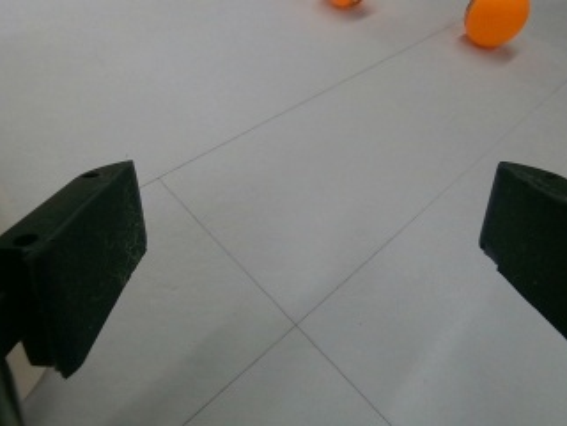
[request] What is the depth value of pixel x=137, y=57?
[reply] 234 millimeters
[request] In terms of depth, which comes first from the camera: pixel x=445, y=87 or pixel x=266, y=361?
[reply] pixel x=266, y=361
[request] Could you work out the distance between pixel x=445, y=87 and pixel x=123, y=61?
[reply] 200 millimeters
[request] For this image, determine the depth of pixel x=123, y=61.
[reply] 232 millimeters
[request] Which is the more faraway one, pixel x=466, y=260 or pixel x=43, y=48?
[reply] pixel x=43, y=48
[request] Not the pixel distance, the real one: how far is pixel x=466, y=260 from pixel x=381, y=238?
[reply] 37 millimeters
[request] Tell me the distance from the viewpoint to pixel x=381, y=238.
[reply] 165 millimeters
